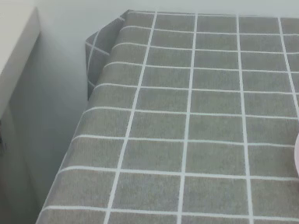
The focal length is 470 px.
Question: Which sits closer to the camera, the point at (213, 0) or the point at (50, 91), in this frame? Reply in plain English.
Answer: Between the point at (213, 0) and the point at (50, 91), the one that comes first in depth is the point at (213, 0).

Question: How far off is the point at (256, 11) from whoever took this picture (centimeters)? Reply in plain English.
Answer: The distance between the camera and the point at (256, 11) comes out to 55.2 centimetres.

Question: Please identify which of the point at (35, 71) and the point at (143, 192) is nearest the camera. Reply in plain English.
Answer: Of the point at (35, 71) and the point at (143, 192), nearest the camera position is the point at (143, 192).

